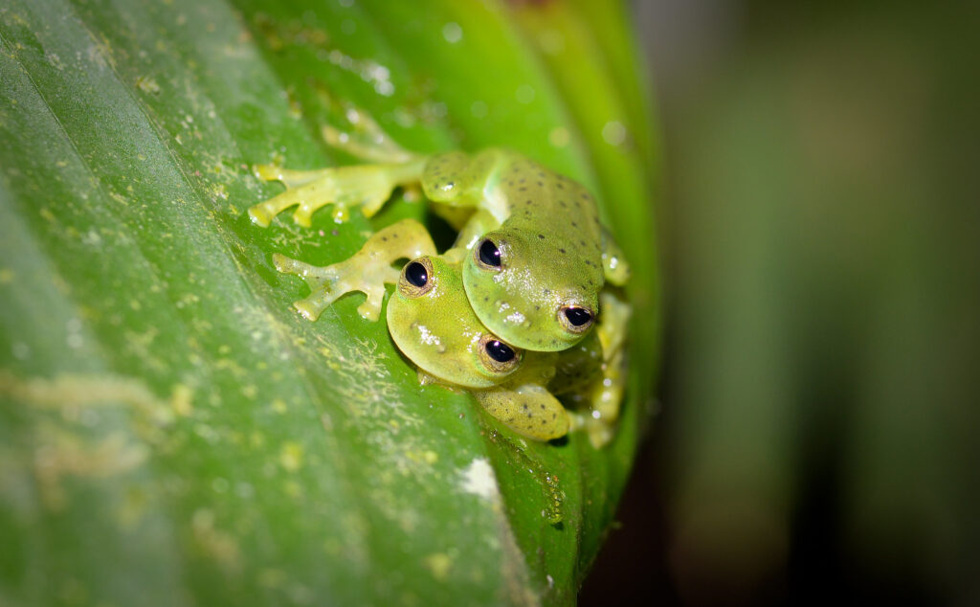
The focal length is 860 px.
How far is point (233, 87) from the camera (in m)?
0.055
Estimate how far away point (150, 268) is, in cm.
4.2
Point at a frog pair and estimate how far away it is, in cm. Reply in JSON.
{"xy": [481, 282], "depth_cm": 5.3}
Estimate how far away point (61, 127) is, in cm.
4.4
